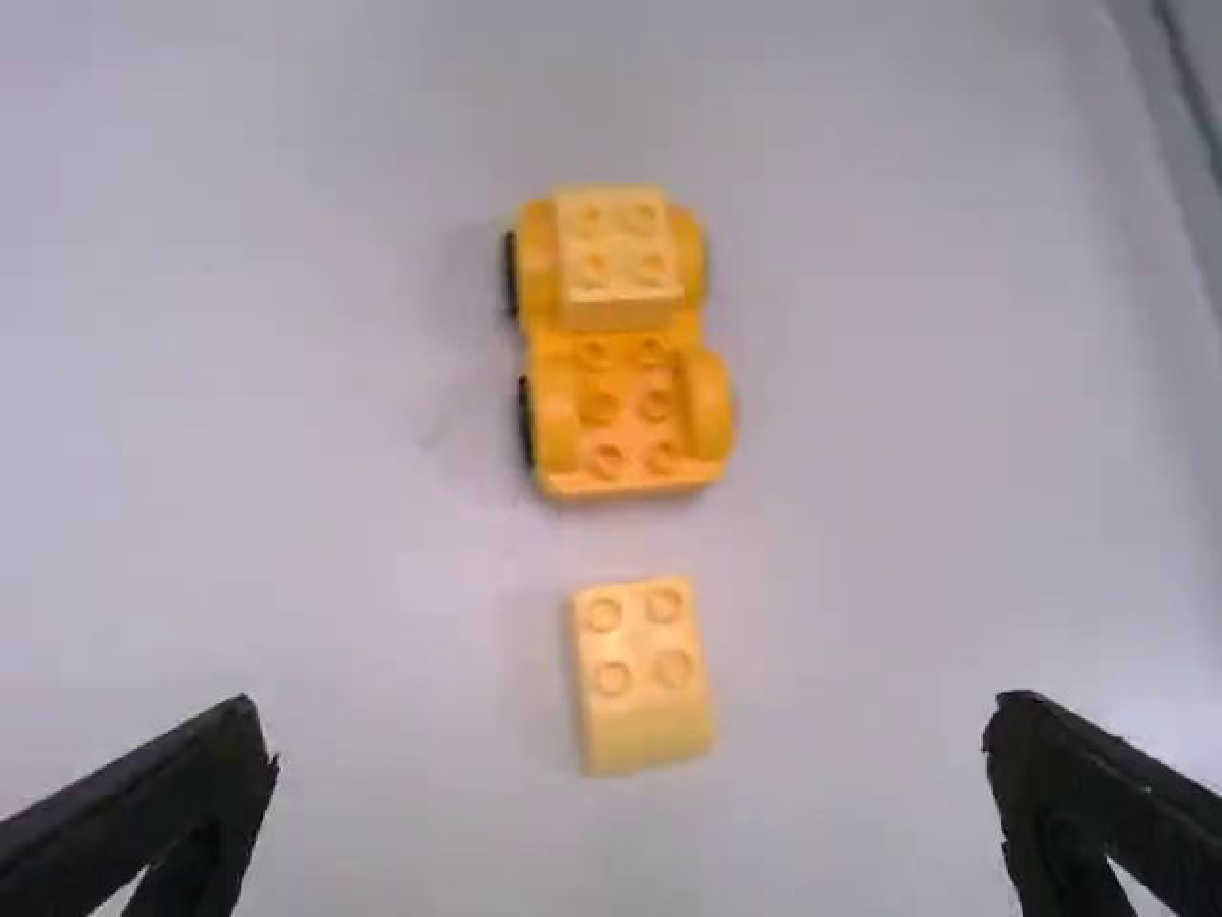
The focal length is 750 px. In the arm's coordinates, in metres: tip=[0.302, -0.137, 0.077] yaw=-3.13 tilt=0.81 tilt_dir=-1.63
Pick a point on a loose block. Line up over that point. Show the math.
Loose block: at (642, 679)
Going straight down, the gripper lands at: (602, 736)
Gap right in the picture: about 0.010 m
Gap up in the picture: about 0.014 m
Picture right, in the arm's axes = (cos(yaw), sin(yaw)) = (cos(-3.13), sin(-3.13)) = (-1.000, -0.012)
Picture up, in the arm's axes = (-sin(yaw), cos(yaw)) = (0.012, -1.000)
Move = gap right * picture right + gap up * picture up = 0.010 * (-1.000, -0.012) + 0.014 * (0.012, -1.000) = (-0.010, -0.014) m
Target = tip + move = (0.302, -0.137) + (-0.010, -0.014) = (0.292, -0.151) m
Length of the move = sqrt((-0.010)^2 + (-0.014)^2) = 0.017 m
Lined up to begin with (within 0.02 m)? 0.017 < 0.02, so yes
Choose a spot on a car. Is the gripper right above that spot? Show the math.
Car: at (625, 411)
Going straight down, the gripper lands at: (602, 736)
Gap right in the picture: about 0.006 m
Gap up in the picture: about 0.087 m
Picture right, in the arm's axes = (cos(yaw), sin(yaw)) = (cos(-3.13), sin(-3.13)) = (-1.000, -0.012)
Picture up, in the arm's axes = (-sin(yaw), cos(yaw)) = (0.012, -1.000)
Move = gap right * picture right + gap up * picture up = 0.006 * (-1.000, -0.012) + 0.087 * (0.012, -1.000) = (-0.005, -0.087) m
Target = tip + move = (0.302, -0.137) + (-0.005, -0.087) = (0.297, -0.224) m
Length of the move = sqrt((-0.005)^2 + (-0.087)^2) = 0.087 m
Lined up (within 0.02 m)? 0.087 >= 0.02, so no
